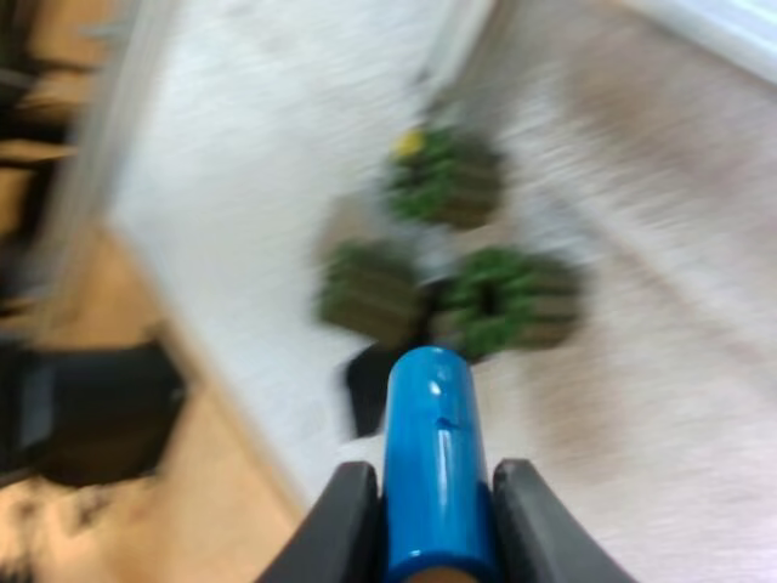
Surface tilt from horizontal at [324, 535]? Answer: ~74°
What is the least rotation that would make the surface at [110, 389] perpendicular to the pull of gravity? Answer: ~86°
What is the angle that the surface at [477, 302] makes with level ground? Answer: ~13°
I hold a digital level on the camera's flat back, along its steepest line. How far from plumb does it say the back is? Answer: ~43°
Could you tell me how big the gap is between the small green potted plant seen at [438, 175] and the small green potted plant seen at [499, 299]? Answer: ~2.7 cm
